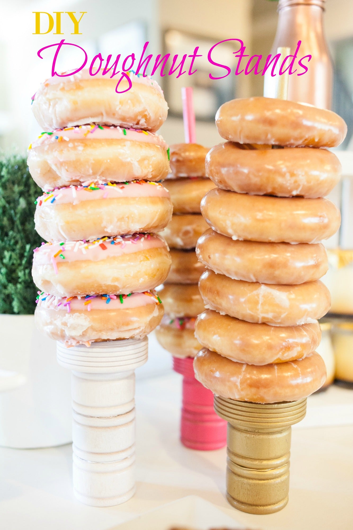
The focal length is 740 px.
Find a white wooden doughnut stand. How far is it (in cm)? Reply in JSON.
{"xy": [103, 418], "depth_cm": 50.7}
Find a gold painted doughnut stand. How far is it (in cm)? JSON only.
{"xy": [258, 432], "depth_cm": 49.1}
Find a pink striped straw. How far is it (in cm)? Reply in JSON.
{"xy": [188, 115], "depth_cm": 57.5}
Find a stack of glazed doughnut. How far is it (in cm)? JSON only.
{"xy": [266, 250], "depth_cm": 46.0}
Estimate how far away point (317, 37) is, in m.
0.65
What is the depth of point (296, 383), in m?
0.47
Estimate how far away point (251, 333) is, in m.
0.47
